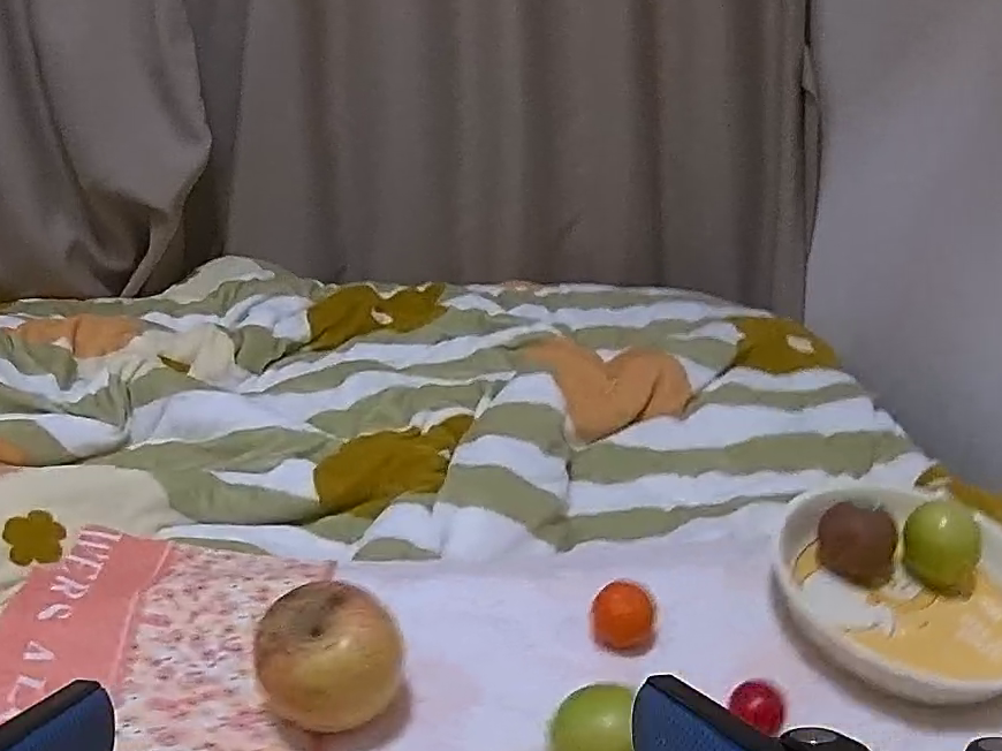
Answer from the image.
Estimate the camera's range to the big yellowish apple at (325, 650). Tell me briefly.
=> I'd say 38.0 cm.
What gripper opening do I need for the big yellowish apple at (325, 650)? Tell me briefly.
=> Roughly 6.8 cm.
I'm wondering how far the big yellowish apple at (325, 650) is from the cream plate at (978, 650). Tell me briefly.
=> Around 38.2 cm.
